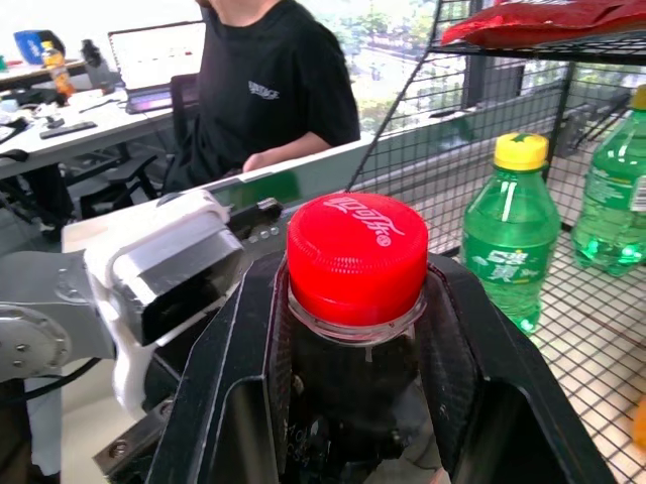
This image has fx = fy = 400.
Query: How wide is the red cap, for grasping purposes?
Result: 2.7 centimeters
